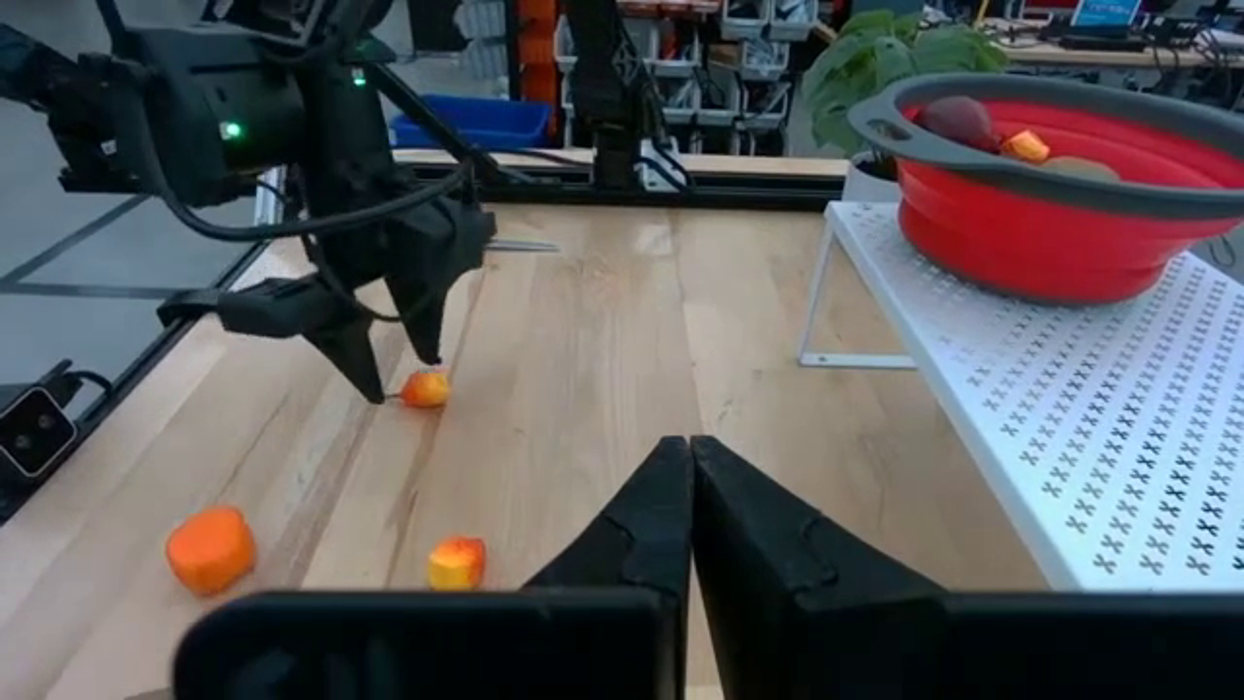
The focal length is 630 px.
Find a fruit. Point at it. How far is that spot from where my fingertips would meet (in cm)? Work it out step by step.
Where the fingertips would meet: at (686, 457), depth ≈ 10.9 cm
Fruit: at (953, 117), depth ≈ 36.4 cm
Ahead = object depth - fingertip depth = 36.4 - 10.9 = 25.5 cm
Right of the fingertips ≈ 18.2 cm
Down from the fingertips ≈ -15.6 cm
Distance = sqrt(ahead^2 + right^2 + down^2) = sqrt(25.5^2 + 18.2^2 + (-15.6)^2) = 35.0 cm
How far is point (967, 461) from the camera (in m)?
0.430
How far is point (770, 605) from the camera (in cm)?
6.3
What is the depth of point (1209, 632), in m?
0.034
